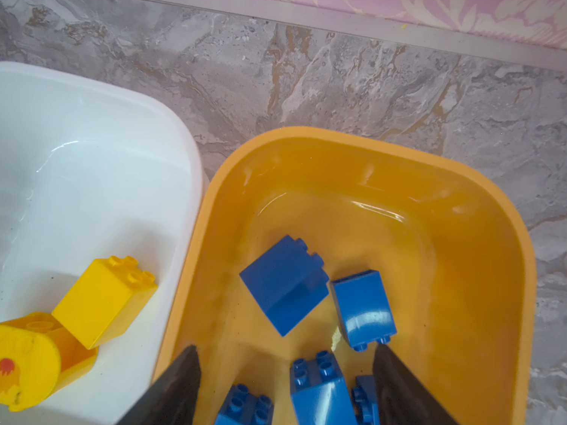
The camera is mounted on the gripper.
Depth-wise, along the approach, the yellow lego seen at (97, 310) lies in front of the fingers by 2.0 in.
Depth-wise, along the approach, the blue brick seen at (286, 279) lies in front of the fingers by 2.3 in.
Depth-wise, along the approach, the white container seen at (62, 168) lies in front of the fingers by 5.0 in.
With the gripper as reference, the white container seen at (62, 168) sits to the left.
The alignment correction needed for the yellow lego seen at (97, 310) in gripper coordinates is 4.3 in to the left and 1.1 in down.
